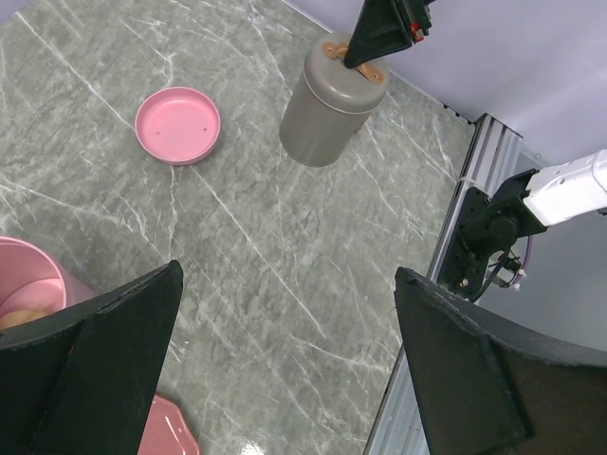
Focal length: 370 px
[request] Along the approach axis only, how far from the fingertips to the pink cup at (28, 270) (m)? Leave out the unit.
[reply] 0.115
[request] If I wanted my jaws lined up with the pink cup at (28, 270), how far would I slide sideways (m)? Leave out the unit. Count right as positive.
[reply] -0.265
